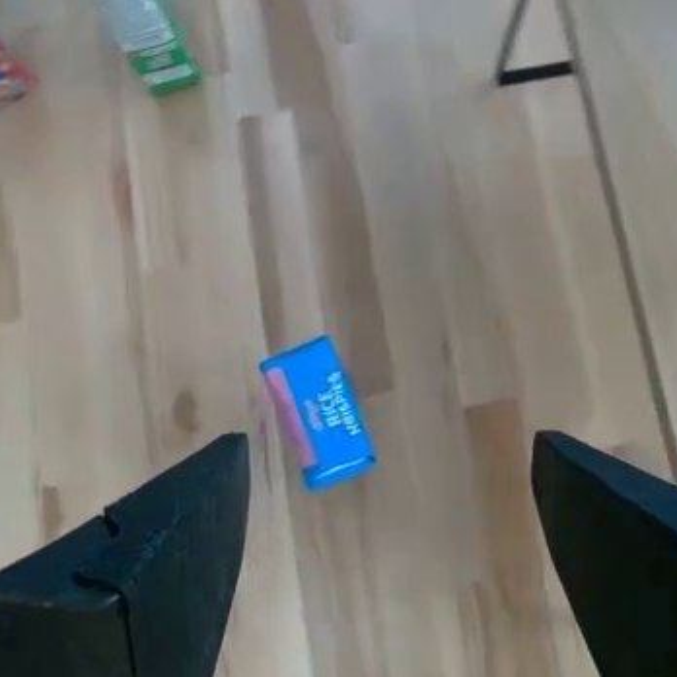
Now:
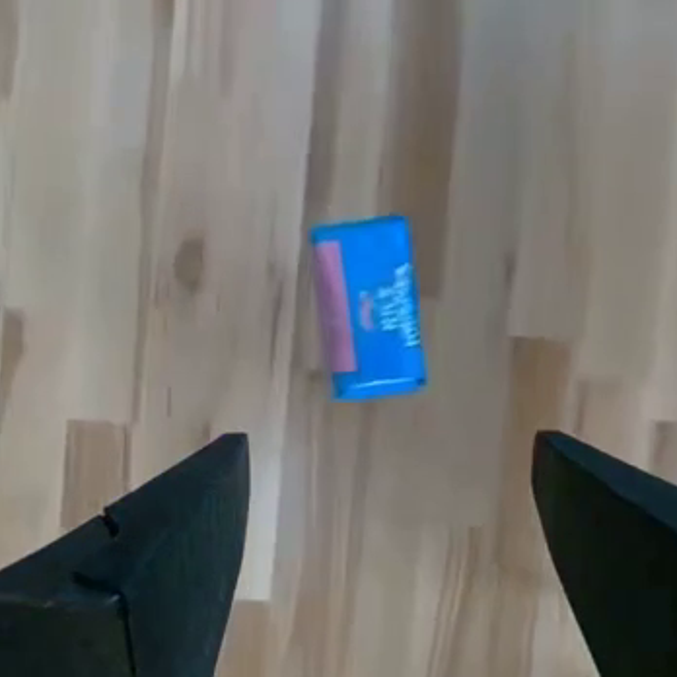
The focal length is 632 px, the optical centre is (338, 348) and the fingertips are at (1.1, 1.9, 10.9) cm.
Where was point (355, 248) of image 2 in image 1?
[294, 368]
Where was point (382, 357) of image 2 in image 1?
[334, 448]
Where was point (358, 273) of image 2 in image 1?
[301, 387]
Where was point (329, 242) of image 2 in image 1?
[274, 368]
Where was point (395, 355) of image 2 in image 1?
[345, 443]
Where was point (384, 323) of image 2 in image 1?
[329, 421]
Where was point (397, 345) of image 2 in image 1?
[345, 435]
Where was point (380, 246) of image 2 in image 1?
[314, 362]
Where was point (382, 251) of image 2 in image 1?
[316, 366]
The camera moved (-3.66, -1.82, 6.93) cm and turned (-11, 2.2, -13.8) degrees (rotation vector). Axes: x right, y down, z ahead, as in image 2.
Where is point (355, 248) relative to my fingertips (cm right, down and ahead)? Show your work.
Match in image 1: (294, 368)
Lens distortion: small
With the camera's turn undone = (294, 368) rotated by (11, -2.2, 13.8) degrees = (280, 232)
Shift in x = 280 - 355 = -75 px
Pixels from centre = 280 - 338 = -58 px
Depth = (focal length * move right - pixels from centre * move ahead) / shift = (632 * (-3.66) - (-58) * 6.93) / (-75) = (-2313.12 - (-401.94)) / (-75) = -1911.18 / (-75) = 25.5 cm
Right of the camera = (x - centre x) * depth / focal length = (355 - 338) * 25.5 / 632 = 0.7 cm
Down from the camera = (y - centre y) * depth / focal length = (248 - 348) * 25.5 / 632 = -4.0 cm
Offset = (right, down, depth) - fingertips = (0.7, -4.0, 25.5) - (1.1, 1.9, 10.9) = (-0.4, -5.9, 14.6) cm
If I closed now, would that point be between the fingertips? no
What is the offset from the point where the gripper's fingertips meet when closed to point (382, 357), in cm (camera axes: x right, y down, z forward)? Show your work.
Match in image 1: (334, 448)
Lens distortion: small
With the camera's turn undone = (334, 448) rotated by (11, -2.2, 13.8) degrees = (301, 320)
Shift in x = 301 - 382 = -81 px
Pixels from centre = 301 - 338 = -37 px
Depth = (focal length * move right - pixels from centre * move ahead) / shift = (632 * (-3.66) - (-37) * 6.93) / (-81) = (-2313.12 - (-256.41)) / (-81) = -2056.71 / (-81) = 25.4 cm
Right of the camera = (x - centre x) * depth / focal length = (382 - 338) * 25.4 / 632 = 1.8 cm
Down from the camera = (y - centre y) * depth / focal length = (357 - 348) * 25.4 / 632 = 0.4 cm
Offset = (right, down, depth) - fingertips = (1.8, 0.4, 25.4) - (1.1, 1.9, 10.9) = (0.7, -1.5, 14.5) cm
If I closed now, would that point be between the fingertips? no
